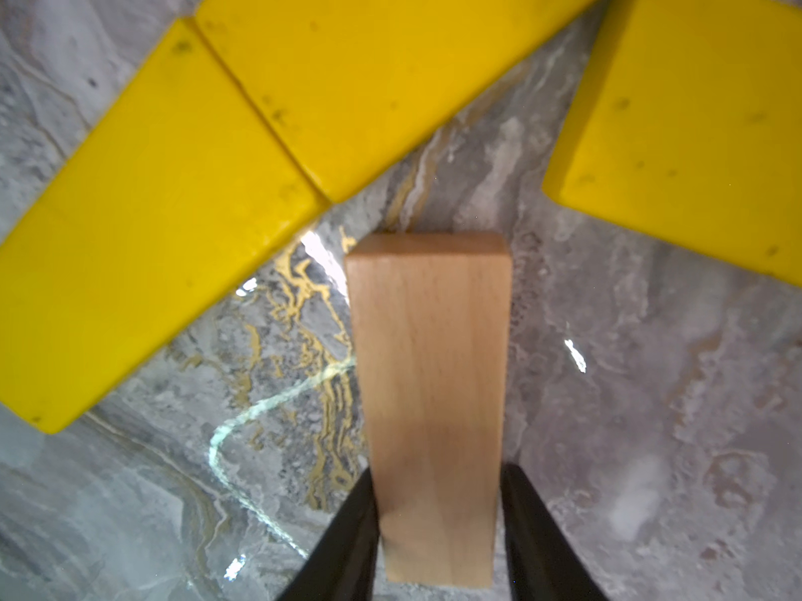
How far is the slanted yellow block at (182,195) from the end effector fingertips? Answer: 8.8 centimeters
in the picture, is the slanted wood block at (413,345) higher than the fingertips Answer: yes
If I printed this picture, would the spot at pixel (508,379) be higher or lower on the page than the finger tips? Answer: higher
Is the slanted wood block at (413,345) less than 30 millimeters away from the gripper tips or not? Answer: no
